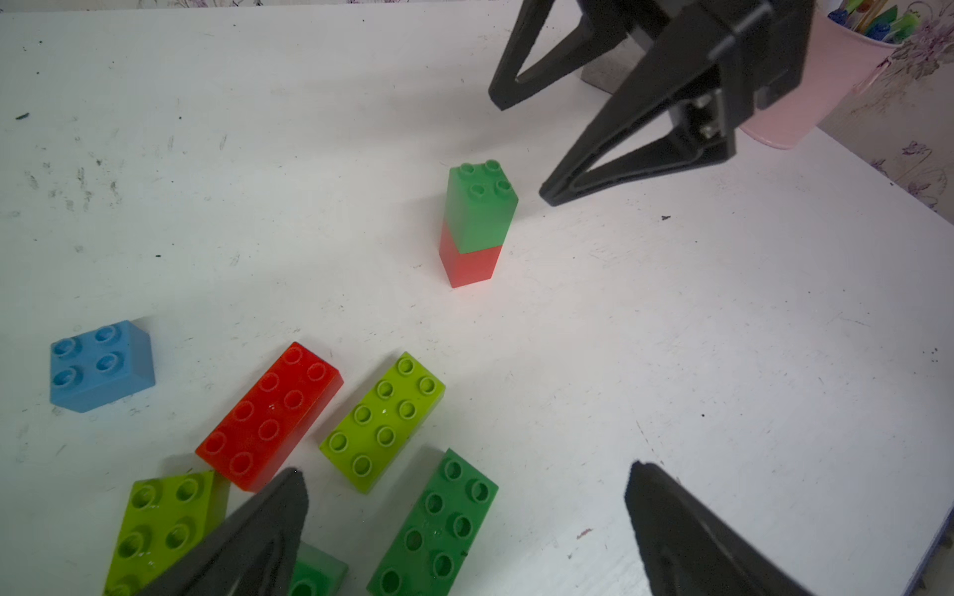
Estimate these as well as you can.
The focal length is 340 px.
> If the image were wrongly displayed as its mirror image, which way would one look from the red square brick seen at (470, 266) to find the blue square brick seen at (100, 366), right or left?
right
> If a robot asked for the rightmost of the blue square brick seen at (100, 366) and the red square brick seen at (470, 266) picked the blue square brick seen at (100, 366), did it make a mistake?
yes
